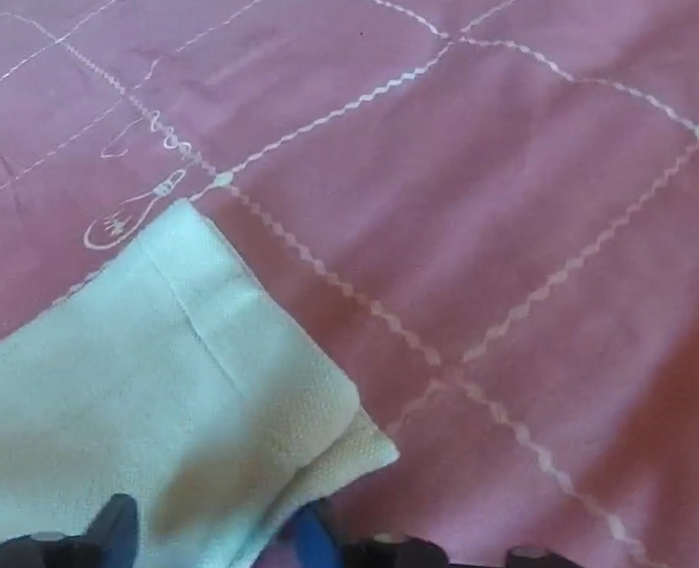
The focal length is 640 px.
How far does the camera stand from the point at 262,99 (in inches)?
11.35

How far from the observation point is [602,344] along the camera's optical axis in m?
0.17

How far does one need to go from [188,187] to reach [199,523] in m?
0.15

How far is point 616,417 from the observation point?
15.4 cm

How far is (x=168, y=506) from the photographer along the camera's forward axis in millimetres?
141

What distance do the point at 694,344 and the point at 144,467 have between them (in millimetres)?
153

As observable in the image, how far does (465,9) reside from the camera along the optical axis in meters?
0.32

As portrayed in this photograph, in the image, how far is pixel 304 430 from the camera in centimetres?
14.6

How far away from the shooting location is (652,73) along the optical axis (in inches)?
9.84

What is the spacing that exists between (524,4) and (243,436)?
27.3 centimetres

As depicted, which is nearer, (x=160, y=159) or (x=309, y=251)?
(x=309, y=251)

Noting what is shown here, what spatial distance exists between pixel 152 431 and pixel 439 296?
0.09 metres

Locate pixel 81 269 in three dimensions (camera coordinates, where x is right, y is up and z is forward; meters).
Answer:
(-0.103, 0.007, 0.235)

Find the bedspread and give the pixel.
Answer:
[581,210]

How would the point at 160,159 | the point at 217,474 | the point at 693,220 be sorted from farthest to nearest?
the point at 160,159 → the point at 693,220 → the point at 217,474

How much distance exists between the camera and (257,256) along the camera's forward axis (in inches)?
8.78

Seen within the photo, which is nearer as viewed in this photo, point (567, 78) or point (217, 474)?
point (217, 474)

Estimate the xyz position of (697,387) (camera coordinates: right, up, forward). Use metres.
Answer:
(0.095, -0.024, 0.154)
